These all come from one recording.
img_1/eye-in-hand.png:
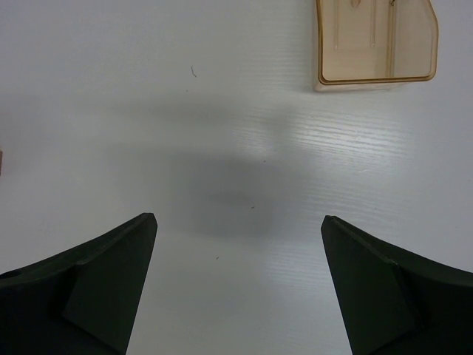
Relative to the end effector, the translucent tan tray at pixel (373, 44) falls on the right.
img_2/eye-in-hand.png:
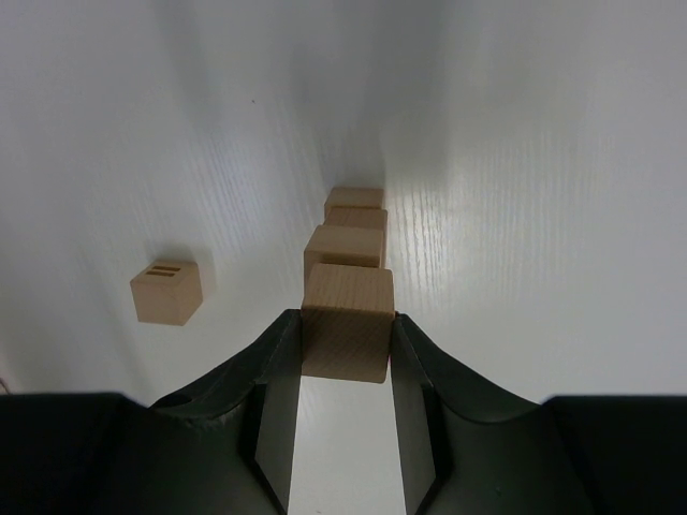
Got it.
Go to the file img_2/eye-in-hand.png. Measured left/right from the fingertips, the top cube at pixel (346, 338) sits 0.1 centimeters to the right.
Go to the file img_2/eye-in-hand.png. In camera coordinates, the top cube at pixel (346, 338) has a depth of 14.0 centimeters.
